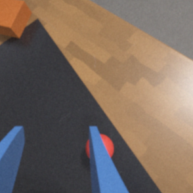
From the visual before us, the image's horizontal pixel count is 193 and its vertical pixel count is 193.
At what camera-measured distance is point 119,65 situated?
11.23 inches

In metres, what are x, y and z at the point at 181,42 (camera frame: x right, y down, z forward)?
(0.429, -0.275, 1.153)

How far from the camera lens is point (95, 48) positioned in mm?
299

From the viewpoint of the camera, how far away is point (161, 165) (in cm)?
23.9

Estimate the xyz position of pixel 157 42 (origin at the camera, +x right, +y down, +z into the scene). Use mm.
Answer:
(77, -68, 286)

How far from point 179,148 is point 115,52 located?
13.9 cm

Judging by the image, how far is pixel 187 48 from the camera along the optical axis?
1.14 m

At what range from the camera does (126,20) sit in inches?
49.31

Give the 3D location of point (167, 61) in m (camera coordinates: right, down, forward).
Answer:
(0.086, -0.042, 0.275)

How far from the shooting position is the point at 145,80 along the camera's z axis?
0.27 m

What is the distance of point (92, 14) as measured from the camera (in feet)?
1.04

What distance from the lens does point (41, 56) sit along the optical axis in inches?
12.23

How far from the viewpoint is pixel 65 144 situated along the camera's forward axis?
263mm
